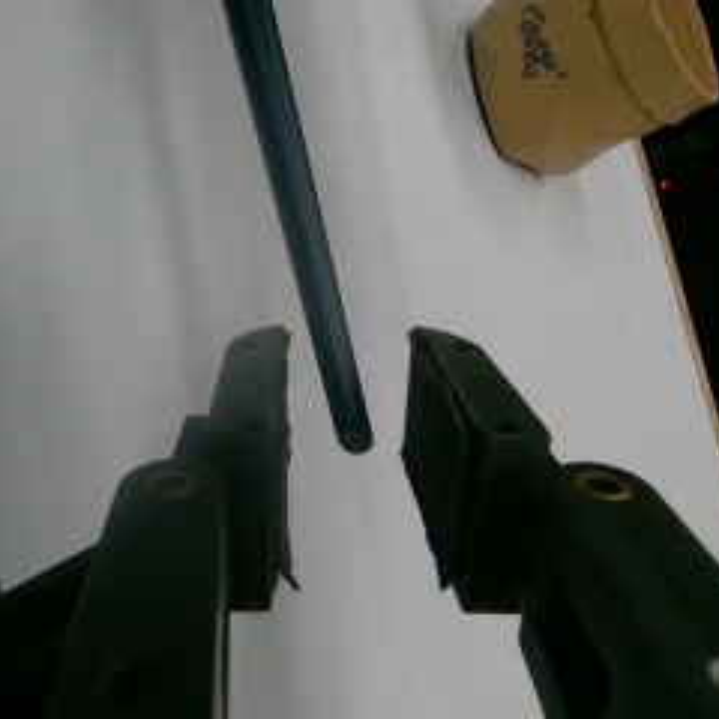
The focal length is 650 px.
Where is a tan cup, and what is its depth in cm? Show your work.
Location: (594, 70)
Endpoints: (477, 86), (717, 86)
Size in pixels = 717 − 477 = 240 px
True size ≈ 9.8 cm
Distance = focal length × true size / size in pixels = 650 × 9.8 / 240 = 26.5 cm
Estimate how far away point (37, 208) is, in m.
0.138
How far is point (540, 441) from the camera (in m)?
0.074
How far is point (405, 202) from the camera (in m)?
0.232
